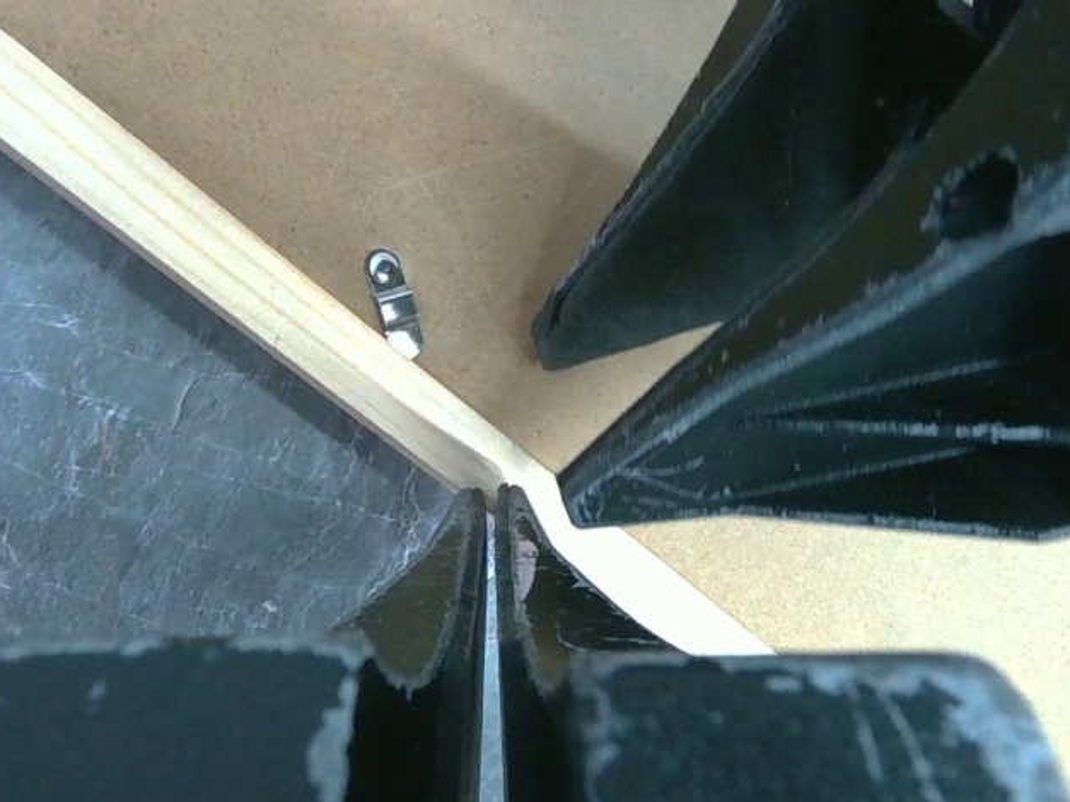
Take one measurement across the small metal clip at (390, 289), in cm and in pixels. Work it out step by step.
True span ~ 2.3 cm
Endpoints: (378, 249), (412, 357)
Span in the image = sqrt((412 - 378)**2 + (357 - 249)**2) = 113 px
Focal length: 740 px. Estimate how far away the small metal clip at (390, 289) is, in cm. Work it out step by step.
Distance = focal length * true span / span in the image = 740 * 2.3 / 113 = 15.1 cm
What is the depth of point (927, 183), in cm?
8.0
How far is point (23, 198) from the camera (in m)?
0.14
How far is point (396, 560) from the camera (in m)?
0.16
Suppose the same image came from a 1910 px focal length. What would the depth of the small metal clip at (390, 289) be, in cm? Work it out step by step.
Distance = focal length * true span / span in the image = 1910 * 2.3 / 113 = 38.9 cm
